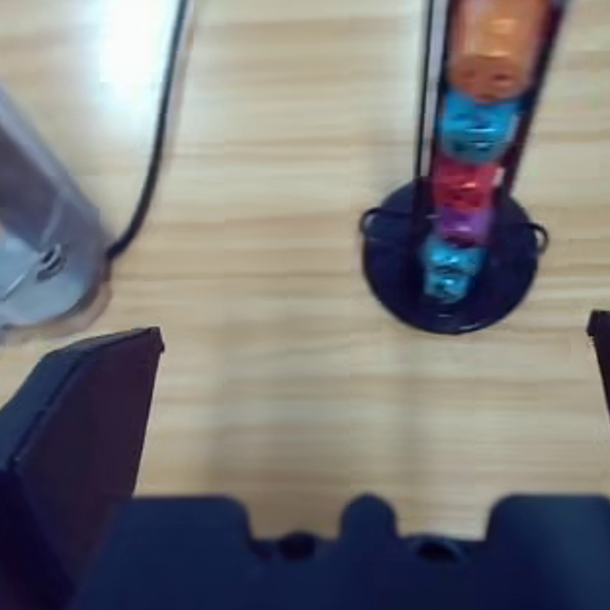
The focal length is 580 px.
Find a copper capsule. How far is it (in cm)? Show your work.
Location: (503, 8)
Edge pixels: (452, 21), (540, 50)
Apparent size = √((540 - 452)² + (50 - 21)²) = 93 px
True size ≈ 2.8 cm
Distance from the camera = focal length · true size / apparent size = 580 · 2.8 / 93 = 17.5 cm
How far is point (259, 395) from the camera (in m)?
0.345
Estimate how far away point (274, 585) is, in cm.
5.2
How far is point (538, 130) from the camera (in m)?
0.398
